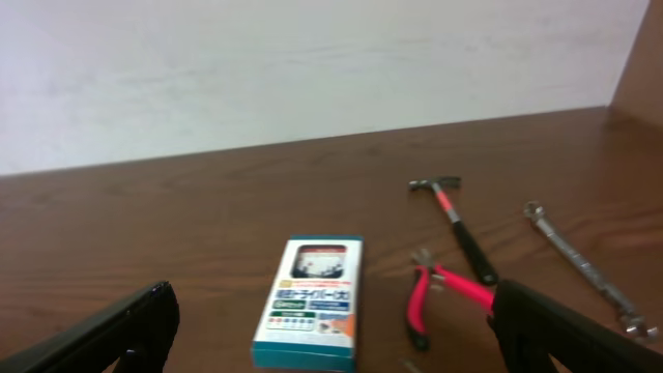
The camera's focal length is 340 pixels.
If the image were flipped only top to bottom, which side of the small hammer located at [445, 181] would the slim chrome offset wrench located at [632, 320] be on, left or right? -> right
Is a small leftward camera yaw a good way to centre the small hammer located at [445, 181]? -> no
